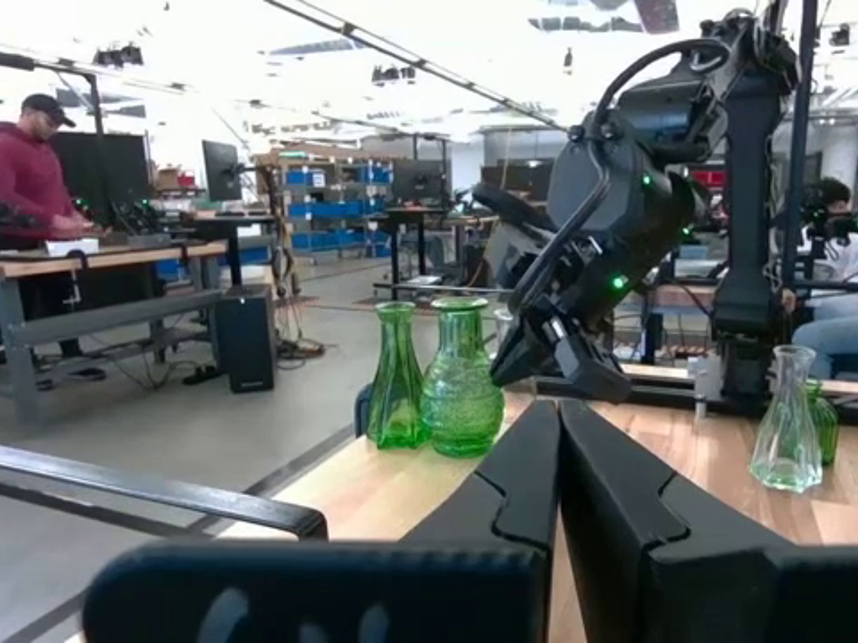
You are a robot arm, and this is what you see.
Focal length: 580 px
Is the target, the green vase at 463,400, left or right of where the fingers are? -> Should be left.
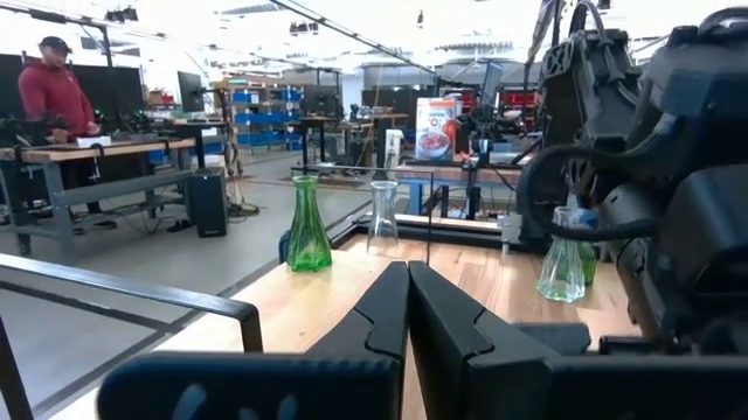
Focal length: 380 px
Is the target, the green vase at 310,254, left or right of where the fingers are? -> Should be left.
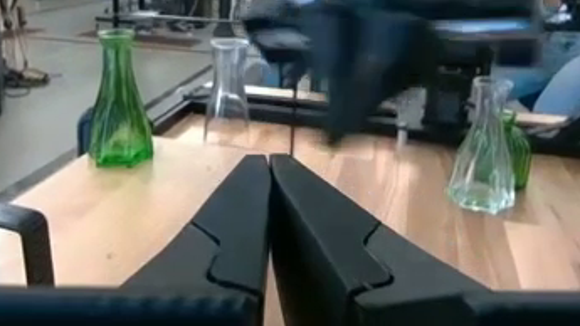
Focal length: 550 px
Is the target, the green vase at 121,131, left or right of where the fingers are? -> Should be left.
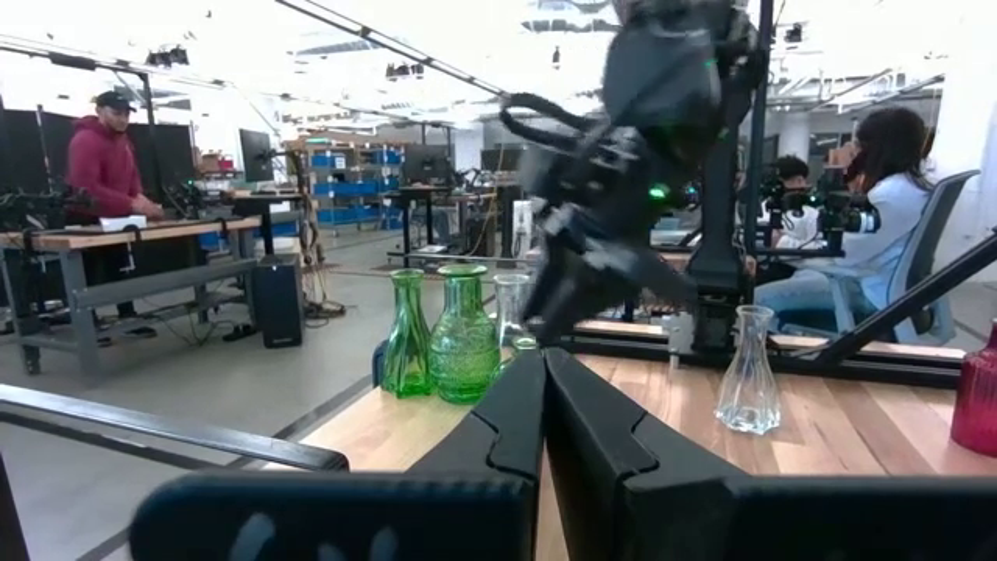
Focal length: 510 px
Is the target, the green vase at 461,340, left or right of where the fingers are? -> Should be left.
